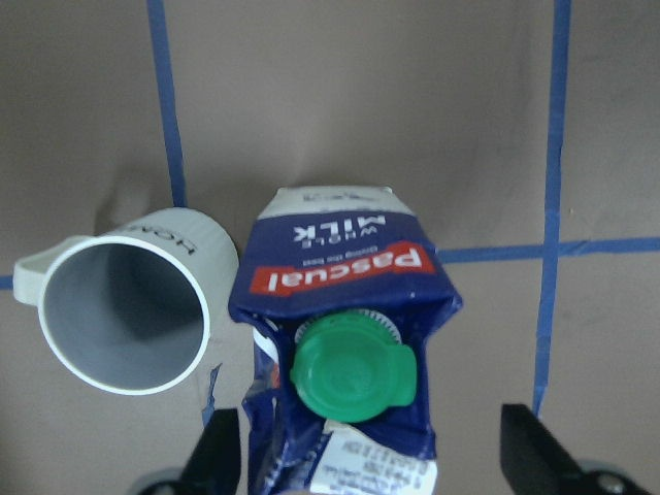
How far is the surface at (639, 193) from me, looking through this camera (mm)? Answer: 312
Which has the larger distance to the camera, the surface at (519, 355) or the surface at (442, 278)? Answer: surface at (519, 355)
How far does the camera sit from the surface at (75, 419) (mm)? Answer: 358
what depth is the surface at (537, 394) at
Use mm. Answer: 349
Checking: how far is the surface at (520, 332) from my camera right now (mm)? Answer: 337
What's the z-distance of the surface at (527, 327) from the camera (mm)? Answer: 336
